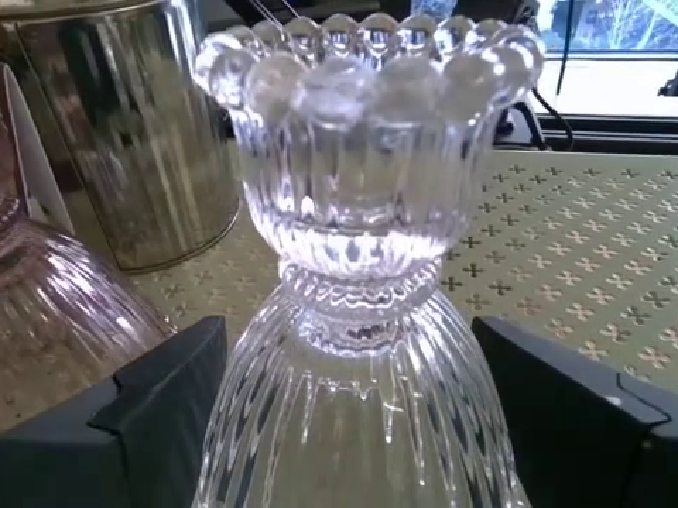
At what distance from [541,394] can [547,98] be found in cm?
62.3

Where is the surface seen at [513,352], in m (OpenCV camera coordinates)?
(0.033, 0.019, 0.089)

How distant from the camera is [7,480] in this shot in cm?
3.8

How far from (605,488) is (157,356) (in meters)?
0.073

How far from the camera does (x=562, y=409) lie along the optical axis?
76mm

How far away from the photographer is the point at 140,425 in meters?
0.061

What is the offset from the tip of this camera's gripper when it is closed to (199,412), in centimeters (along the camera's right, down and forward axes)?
(-3.1, 1.2, -2.5)

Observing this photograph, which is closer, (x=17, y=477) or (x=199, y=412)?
(x=17, y=477)

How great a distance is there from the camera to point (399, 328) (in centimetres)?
8.9

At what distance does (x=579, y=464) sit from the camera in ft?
0.237

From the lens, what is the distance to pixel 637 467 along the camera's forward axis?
0.202 ft

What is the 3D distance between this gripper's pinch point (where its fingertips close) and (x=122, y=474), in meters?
0.063

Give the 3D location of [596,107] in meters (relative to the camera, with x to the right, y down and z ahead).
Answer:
(0.322, -0.183, 0.588)

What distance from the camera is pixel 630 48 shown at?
2.872 metres

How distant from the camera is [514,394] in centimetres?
8.9

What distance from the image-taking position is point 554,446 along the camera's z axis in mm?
78

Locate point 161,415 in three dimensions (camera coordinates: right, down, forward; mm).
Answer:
(-27, 25, 68)

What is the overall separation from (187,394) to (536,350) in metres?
0.063

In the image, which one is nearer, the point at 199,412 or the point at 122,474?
the point at 122,474
